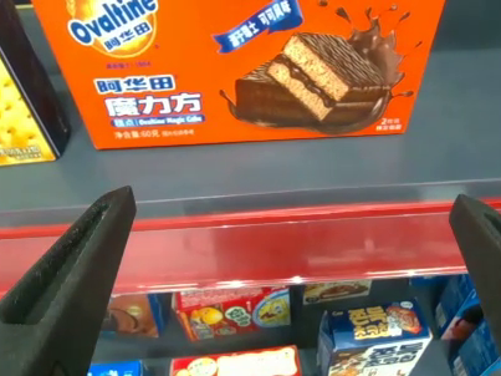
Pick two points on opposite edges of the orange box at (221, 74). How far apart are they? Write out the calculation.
True size ≈ 17.4 cm
Opposite edges: (65, 74), (422, 74)
Apparent size = 422 - 65 = 357 px
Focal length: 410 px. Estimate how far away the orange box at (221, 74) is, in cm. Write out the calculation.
Depth = focal length · true size / apparent size = 410 · 17.4 / 357 = 20.0 cm
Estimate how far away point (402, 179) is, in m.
0.214
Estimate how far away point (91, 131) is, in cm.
21.8
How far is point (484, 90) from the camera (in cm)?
25.9
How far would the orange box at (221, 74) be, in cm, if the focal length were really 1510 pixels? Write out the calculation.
Depth = focal length · true size / apparent size = 1510 · 17.4 / 357 = 73.6 cm
